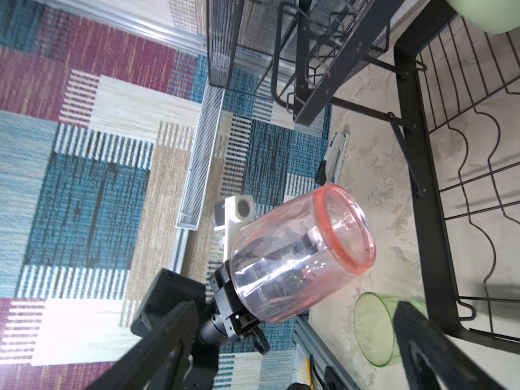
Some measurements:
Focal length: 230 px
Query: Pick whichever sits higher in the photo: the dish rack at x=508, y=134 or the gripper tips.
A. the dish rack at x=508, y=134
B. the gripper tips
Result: A.
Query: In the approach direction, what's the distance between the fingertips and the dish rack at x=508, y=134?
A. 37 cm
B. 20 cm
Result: B.
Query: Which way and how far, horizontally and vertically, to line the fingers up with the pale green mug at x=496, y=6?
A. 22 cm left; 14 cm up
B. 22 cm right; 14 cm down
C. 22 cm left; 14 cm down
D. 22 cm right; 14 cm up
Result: D.
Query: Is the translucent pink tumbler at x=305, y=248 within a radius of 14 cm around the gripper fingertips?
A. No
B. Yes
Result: B.
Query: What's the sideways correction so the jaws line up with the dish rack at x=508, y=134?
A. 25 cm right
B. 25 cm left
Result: A.
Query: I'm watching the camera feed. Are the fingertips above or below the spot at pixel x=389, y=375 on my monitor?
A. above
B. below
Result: A.
